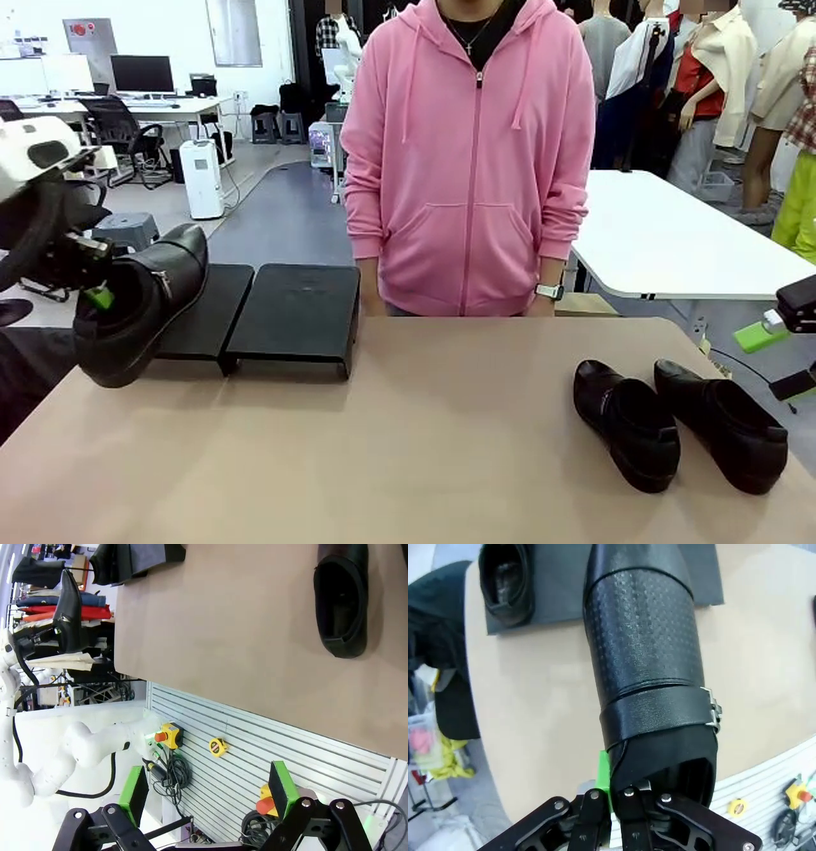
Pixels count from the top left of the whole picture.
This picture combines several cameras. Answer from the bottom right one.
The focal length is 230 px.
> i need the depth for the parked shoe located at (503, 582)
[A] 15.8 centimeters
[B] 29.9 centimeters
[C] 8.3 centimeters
B
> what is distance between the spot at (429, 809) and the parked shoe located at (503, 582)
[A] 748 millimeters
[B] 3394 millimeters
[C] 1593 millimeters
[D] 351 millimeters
C
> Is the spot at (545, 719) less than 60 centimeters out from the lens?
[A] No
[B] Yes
B
